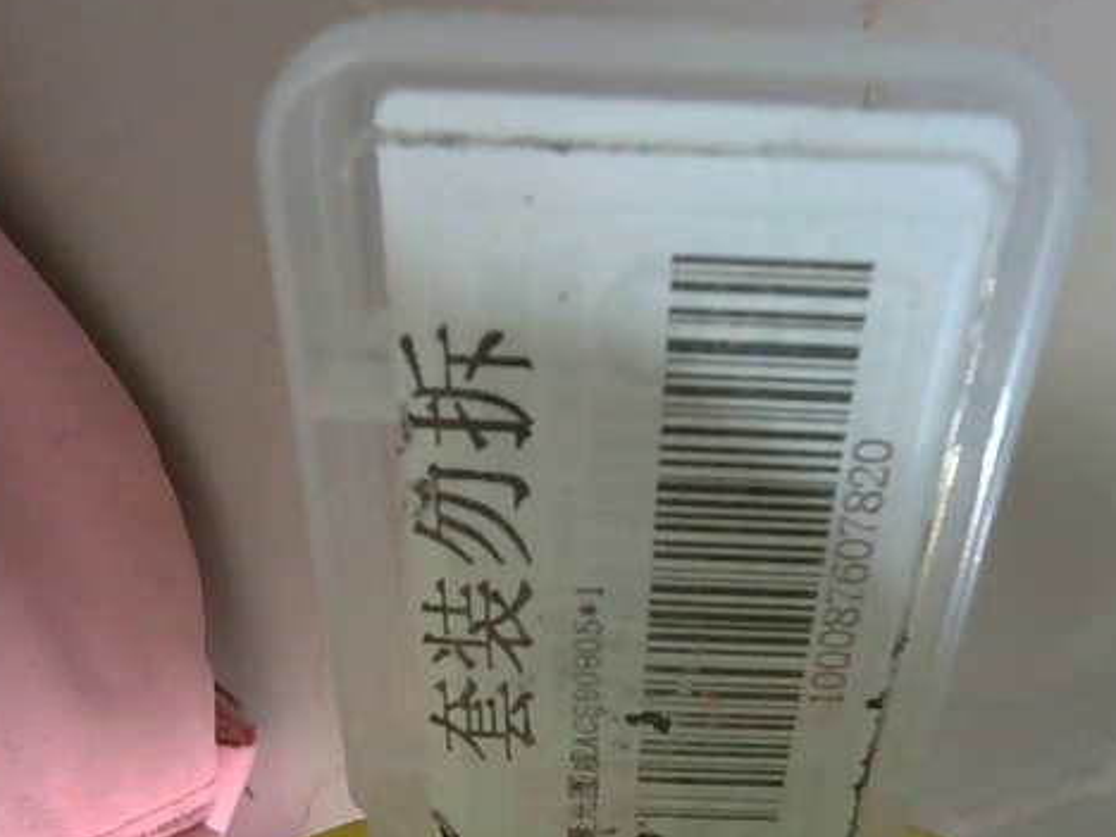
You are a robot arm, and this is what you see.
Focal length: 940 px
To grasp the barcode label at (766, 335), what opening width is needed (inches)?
0.4 in wide.
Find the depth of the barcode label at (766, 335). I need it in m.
That's 0.051 m.
